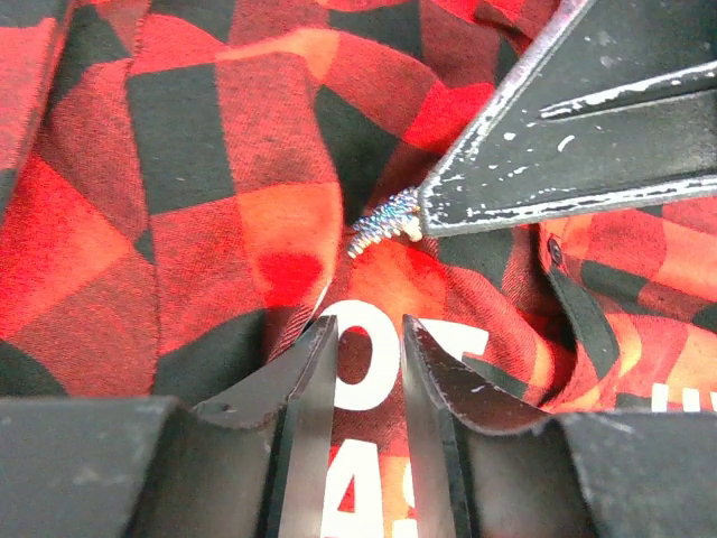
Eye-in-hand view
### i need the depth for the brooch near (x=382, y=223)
approximately 14.0cm

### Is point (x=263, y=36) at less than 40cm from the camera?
yep

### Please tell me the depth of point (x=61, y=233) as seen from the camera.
approximately 11.3cm

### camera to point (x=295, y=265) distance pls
approximately 12.4cm

